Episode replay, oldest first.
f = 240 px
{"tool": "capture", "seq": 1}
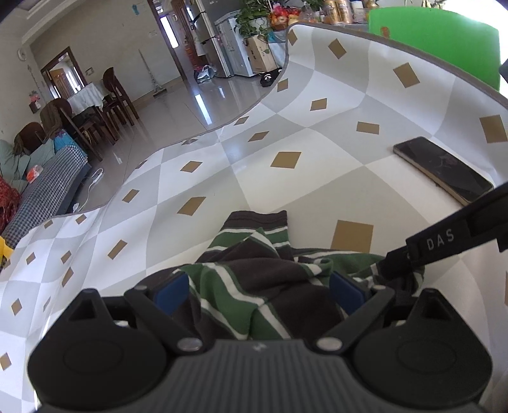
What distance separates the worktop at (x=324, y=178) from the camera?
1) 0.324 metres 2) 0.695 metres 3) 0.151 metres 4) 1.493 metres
1) 0.324 metres
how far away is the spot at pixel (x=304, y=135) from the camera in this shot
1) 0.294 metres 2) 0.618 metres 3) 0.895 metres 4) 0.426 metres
4) 0.426 metres
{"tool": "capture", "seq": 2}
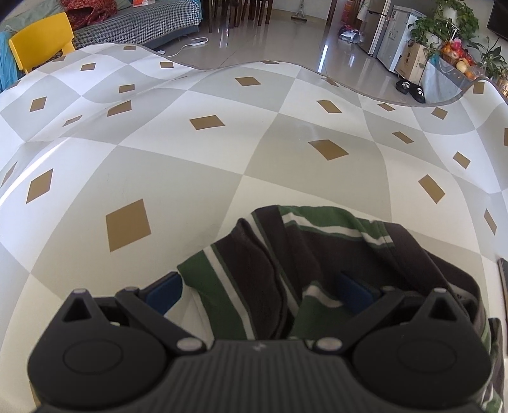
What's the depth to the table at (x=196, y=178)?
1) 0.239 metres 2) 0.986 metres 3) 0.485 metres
1) 0.239 metres
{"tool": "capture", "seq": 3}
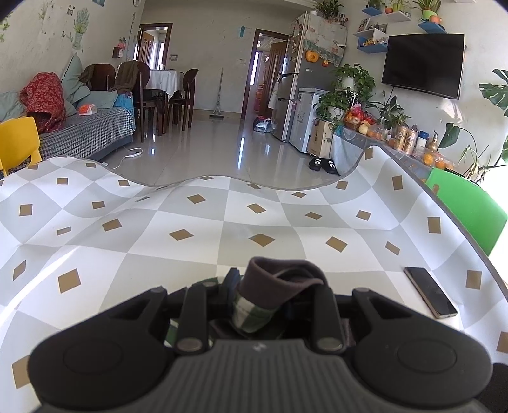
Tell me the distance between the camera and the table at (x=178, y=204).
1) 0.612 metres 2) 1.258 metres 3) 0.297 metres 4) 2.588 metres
1) 0.612 metres
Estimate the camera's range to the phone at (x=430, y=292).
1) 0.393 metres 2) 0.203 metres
1) 0.393 metres
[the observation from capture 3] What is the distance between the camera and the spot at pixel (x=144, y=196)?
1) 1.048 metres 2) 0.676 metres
2) 0.676 metres
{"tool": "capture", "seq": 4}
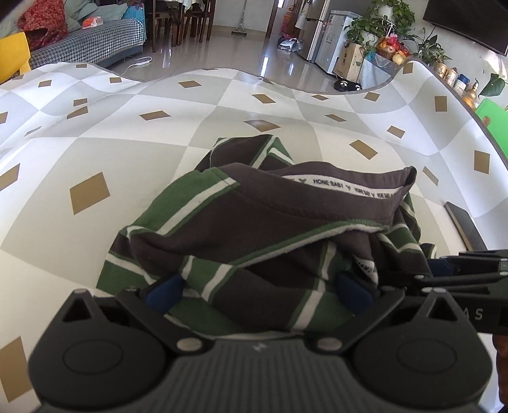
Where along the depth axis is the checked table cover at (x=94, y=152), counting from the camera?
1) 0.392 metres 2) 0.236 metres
2) 0.236 metres
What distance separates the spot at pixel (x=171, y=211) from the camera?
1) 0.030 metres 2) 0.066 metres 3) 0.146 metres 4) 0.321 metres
3) 0.146 metres
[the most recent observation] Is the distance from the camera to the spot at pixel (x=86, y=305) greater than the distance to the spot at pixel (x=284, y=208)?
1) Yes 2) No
2) No
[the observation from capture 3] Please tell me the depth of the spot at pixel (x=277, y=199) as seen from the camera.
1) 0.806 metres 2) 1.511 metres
1) 0.806 metres
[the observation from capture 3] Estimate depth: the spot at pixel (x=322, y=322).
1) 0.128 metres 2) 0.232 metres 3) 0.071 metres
3) 0.071 metres
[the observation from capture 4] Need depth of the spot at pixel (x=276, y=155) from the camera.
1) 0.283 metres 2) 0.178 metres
2) 0.178 metres
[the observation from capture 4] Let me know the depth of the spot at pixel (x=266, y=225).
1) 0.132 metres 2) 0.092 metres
1) 0.132 metres
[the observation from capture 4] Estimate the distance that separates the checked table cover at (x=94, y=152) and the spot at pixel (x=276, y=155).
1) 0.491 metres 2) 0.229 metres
2) 0.229 metres
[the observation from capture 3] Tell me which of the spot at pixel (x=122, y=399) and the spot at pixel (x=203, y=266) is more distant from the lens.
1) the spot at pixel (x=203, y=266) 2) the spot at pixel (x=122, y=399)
1) the spot at pixel (x=203, y=266)
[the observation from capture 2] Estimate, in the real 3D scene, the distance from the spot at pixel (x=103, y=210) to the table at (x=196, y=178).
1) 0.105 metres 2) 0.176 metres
1) 0.105 metres
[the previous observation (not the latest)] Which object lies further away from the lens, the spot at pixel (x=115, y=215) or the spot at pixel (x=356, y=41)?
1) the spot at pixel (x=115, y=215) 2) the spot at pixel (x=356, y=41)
2) the spot at pixel (x=356, y=41)
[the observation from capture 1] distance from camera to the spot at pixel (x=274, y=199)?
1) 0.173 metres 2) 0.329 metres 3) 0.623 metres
2) 0.329 metres
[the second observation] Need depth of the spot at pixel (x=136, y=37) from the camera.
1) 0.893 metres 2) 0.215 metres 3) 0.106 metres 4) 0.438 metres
1) 0.893 metres
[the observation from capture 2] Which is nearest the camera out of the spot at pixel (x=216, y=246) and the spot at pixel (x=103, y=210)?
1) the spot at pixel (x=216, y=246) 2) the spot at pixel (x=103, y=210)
1) the spot at pixel (x=216, y=246)
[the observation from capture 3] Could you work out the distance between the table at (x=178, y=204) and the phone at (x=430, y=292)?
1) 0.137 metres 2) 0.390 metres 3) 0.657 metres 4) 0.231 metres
3) 0.657 metres
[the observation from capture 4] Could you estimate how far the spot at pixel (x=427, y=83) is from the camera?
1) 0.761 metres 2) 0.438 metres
2) 0.438 metres
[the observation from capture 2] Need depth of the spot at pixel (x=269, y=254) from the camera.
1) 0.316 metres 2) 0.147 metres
2) 0.147 metres
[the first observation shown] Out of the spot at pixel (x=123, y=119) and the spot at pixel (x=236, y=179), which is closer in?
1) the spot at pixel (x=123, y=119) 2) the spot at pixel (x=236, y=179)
2) the spot at pixel (x=236, y=179)
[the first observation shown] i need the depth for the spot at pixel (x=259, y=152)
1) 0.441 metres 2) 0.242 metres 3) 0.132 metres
1) 0.441 metres
